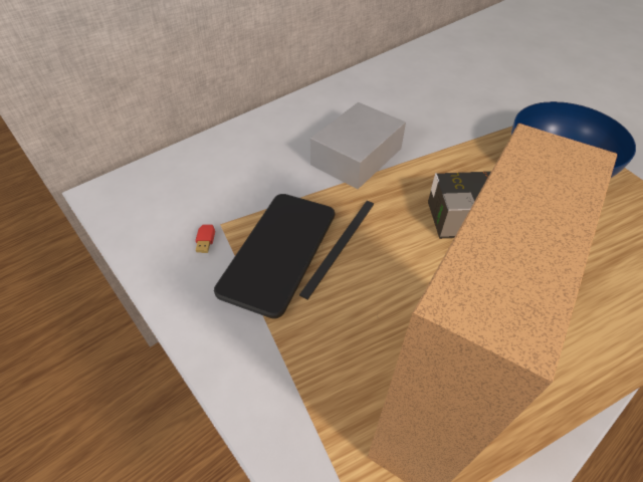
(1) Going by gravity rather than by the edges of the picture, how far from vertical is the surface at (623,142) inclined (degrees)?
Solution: 10
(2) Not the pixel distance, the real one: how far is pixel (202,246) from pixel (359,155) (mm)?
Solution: 192
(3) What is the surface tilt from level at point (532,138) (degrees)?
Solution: 0
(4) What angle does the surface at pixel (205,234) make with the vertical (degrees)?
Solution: 88
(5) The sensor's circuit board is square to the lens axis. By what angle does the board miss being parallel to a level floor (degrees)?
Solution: 40
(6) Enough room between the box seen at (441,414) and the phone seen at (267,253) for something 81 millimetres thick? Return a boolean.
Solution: true
